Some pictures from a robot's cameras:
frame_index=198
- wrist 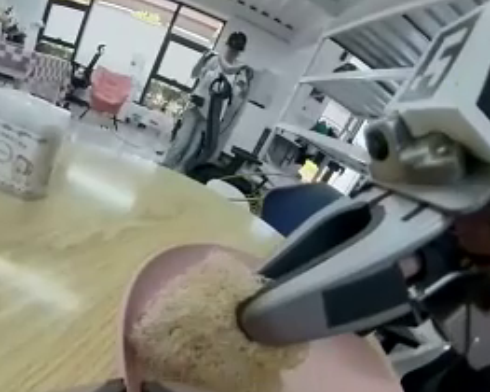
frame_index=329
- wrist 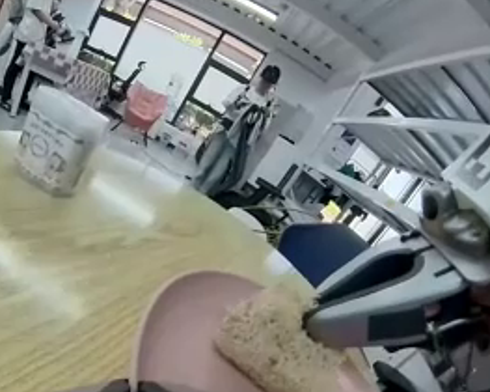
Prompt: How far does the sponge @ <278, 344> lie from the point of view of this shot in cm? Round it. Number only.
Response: 17

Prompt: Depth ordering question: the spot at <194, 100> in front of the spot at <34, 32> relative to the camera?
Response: no

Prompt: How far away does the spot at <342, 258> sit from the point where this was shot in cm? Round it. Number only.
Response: 114

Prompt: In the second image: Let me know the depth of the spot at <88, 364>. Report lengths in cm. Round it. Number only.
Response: 11

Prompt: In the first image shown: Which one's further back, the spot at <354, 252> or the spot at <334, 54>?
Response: spot at <334, 54>

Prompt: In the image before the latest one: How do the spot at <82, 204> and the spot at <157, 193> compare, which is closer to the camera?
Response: spot at <82, 204>

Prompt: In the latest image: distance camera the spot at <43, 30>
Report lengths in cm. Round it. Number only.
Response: 215

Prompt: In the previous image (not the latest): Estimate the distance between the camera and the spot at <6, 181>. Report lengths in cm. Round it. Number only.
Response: 18

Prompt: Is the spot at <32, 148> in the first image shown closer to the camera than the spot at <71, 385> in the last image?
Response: no

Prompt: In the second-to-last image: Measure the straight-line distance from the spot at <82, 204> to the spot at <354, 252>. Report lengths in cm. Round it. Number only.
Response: 23

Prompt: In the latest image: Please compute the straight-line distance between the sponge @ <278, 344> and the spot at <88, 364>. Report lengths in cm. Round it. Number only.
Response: 12

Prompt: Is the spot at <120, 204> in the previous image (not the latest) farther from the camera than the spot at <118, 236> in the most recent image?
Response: yes

